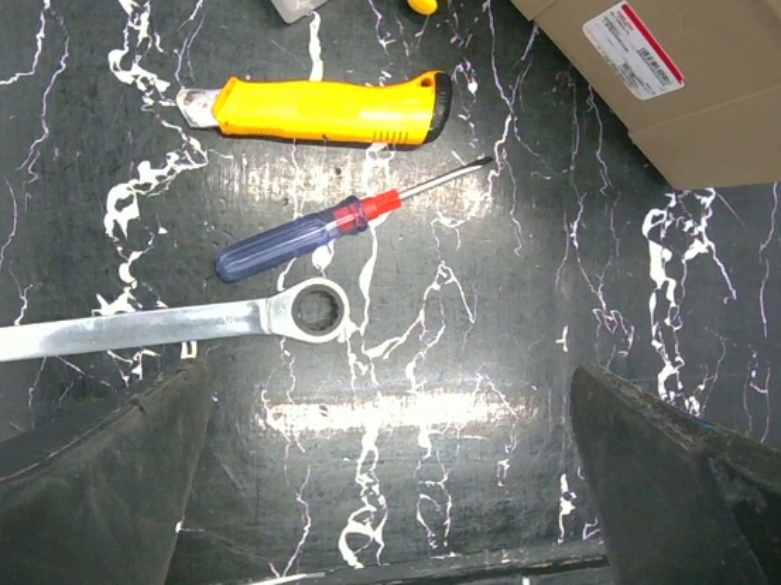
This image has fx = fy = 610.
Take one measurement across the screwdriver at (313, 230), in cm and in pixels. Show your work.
Physical size ≈ 17.2 cm
Endpoints: (216, 270), (493, 159)
Size in the image = √((493 - 216)² + (270 - 159)²) = 298 px
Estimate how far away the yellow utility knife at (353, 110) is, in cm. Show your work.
Physical size ≈ 14.0 cm
Endpoints: (184, 116), (450, 107)
Size in the image = √((450 - 184)² + (116 - 107)²) = 266 px
Depth = focal length × physical size / size in the image = 610 × 14.0 / 266 = 32.1 cm
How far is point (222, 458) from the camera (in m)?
0.331
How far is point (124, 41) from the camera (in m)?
0.307
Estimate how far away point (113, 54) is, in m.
0.306
